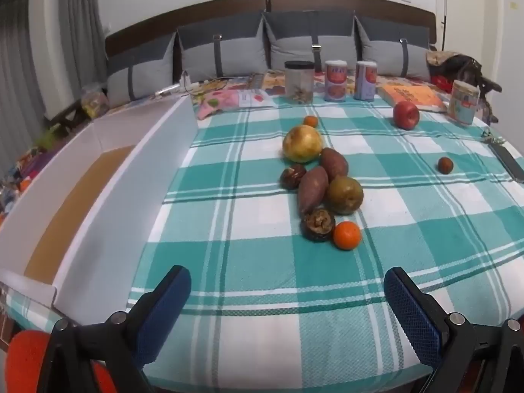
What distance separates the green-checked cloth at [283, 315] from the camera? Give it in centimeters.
About 20.9 cm.
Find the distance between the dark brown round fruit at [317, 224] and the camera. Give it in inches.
Estimated at 10.4 in.
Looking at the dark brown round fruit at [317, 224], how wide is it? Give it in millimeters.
I'd estimate 39 mm.
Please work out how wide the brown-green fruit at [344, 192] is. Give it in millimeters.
Close to 47 mm.
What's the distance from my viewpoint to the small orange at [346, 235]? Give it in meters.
I'd say 0.253 m.
